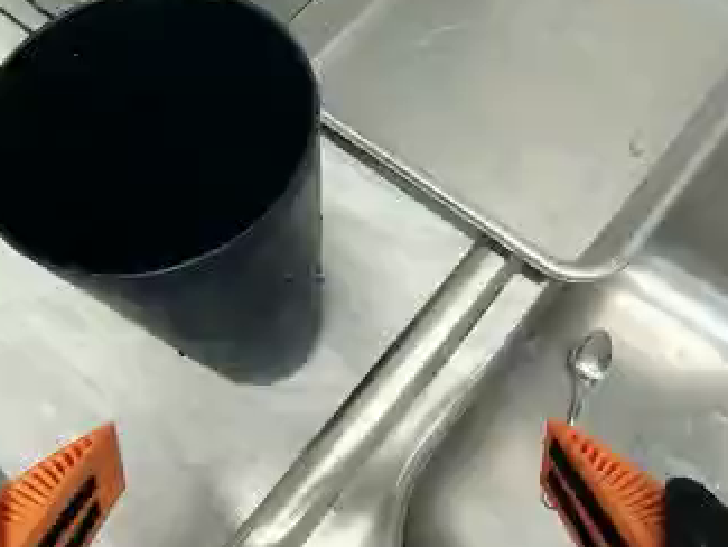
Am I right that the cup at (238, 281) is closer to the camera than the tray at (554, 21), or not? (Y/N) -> Y
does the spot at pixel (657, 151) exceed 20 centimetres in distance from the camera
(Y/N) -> Y
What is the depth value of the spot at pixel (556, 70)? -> It's roughly 35 centimetres from the lens.
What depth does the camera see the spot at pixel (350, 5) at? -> It's roughly 35 centimetres from the lens.
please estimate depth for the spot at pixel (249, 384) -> Close to 27 centimetres.
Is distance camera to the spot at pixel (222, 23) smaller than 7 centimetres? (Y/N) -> N
